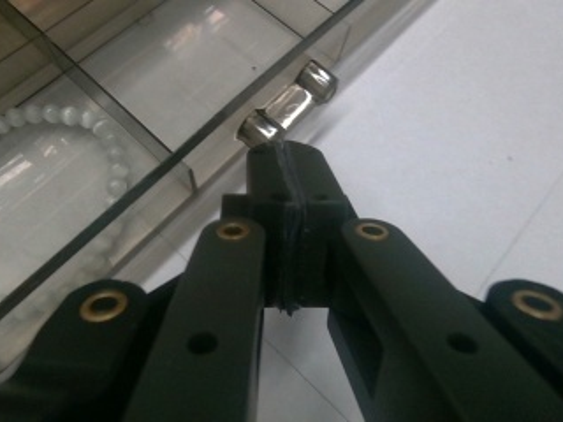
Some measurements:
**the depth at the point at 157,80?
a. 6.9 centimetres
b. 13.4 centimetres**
b. 13.4 centimetres

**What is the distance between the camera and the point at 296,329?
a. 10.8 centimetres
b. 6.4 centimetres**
a. 10.8 centimetres

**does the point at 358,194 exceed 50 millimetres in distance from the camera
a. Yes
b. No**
a. Yes

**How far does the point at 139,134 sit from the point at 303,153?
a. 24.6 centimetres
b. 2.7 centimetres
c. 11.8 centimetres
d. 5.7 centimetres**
d. 5.7 centimetres

